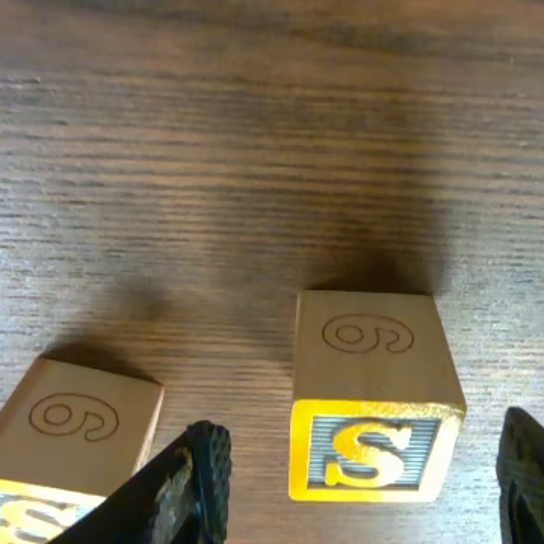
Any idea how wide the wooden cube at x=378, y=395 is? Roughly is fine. 31 mm
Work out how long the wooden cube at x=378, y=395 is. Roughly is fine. 43 mm
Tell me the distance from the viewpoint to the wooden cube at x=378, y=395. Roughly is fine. 89 mm
